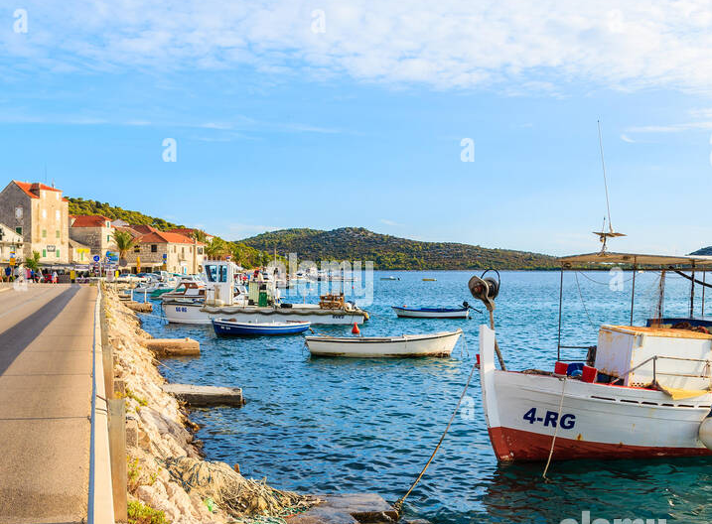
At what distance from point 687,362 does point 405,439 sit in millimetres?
7300

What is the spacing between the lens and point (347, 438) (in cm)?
1966

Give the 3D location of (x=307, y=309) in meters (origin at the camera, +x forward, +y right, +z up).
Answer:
(52.94, -3.57, -3.50)

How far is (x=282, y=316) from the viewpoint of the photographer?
4992 cm

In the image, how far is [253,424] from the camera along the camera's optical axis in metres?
21.3

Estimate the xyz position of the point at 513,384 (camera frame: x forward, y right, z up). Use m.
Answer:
(16.62, 3.58, -2.81)

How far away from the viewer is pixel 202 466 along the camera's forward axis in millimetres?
12428

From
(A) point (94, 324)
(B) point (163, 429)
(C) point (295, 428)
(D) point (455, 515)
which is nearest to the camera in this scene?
(D) point (455, 515)

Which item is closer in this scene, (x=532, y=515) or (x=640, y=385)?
(x=532, y=515)

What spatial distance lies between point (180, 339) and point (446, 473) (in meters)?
27.5

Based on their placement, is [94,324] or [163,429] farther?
[94,324]

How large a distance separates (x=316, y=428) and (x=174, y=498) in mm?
11440

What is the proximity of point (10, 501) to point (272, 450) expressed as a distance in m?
11.6

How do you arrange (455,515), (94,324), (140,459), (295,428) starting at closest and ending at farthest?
(140,459)
(455,515)
(295,428)
(94,324)

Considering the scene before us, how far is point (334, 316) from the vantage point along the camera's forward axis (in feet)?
179

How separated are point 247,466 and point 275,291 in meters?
47.6

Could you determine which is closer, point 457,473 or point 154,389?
point 457,473

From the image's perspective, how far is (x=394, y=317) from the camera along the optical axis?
78580 millimetres

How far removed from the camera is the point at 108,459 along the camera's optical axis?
6.81 metres

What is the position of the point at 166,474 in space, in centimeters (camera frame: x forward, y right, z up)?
(1093, -294, -330)

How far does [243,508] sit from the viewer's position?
12.2m

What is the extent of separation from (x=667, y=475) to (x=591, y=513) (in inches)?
134

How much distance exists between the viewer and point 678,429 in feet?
54.6
